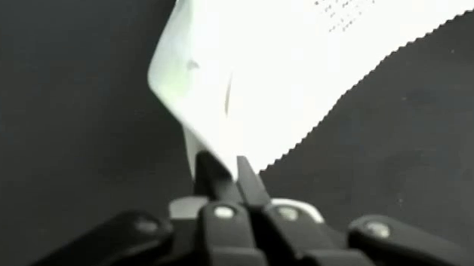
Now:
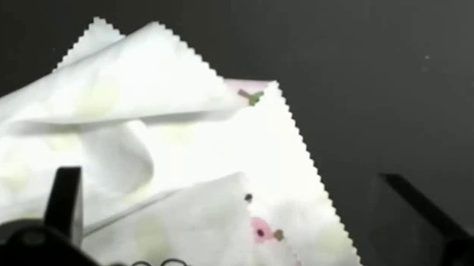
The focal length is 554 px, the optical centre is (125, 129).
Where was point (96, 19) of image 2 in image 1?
out of view
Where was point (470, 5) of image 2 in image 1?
out of view
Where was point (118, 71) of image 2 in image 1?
out of view
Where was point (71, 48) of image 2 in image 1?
out of view
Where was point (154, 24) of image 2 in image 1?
out of view
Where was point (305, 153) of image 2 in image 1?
out of view
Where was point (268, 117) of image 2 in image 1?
out of view
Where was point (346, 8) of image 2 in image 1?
out of view
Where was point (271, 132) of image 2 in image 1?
out of view
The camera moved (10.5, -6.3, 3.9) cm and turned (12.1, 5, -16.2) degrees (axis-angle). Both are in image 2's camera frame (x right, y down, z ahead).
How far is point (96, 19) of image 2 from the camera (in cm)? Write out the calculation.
Same point in image 1: out of view, so can't triangulate
Depth ≈ 21.8 cm
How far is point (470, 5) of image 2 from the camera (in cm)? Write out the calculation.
Same point in image 1: out of view, so can't triangulate
Depth ≈ 21.7 cm
